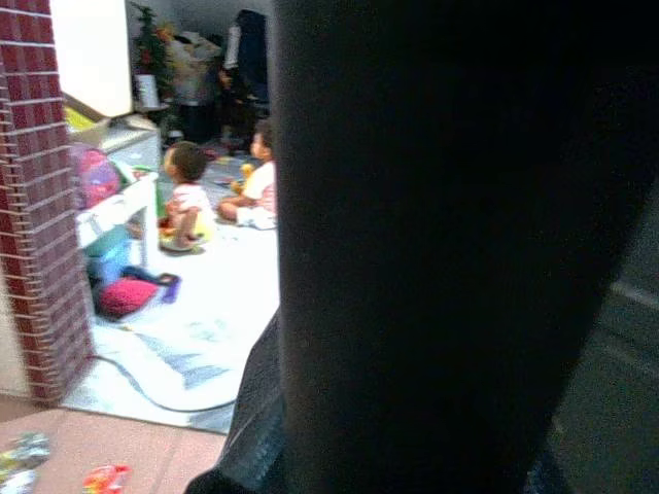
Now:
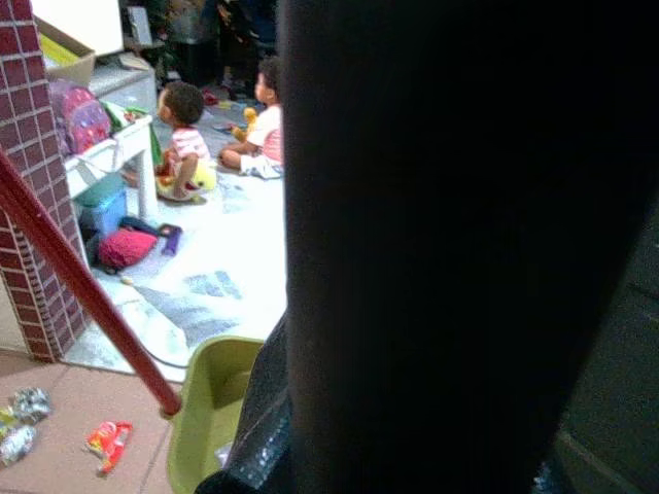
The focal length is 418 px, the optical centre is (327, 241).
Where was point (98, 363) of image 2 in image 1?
[97, 408]
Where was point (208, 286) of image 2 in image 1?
[205, 332]
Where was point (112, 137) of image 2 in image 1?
[120, 192]
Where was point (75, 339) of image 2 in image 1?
[76, 383]
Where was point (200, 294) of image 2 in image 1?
[197, 340]
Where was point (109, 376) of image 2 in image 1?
[108, 420]
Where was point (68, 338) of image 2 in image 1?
[69, 382]
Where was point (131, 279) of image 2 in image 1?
[131, 325]
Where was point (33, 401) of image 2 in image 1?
[34, 445]
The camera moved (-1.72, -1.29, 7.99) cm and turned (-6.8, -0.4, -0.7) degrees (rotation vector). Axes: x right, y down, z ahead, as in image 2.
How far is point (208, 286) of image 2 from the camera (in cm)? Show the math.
Match in image 1: (205, 332)
Lens distortion: small
Corrected for the turn = (205, 332) rotated by (6.8, 0.4, 0.7) degrees = (210, 280)
Disparity in y = 280 - 286 = -6 px, too small to triangulate
Estimated depth ≈ 131.5 cm
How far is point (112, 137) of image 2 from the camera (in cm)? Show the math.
Match in image 1: (120, 192)
Lens distortion: small
Corrected for the turn = (120, 192) rotated by (6.8, 0.4, 0.7) degrees = (120, 138)
Disparity in x = 120 - 112 = 8 px, too small to triangulate
Estimated depth ≈ 116.5 cm
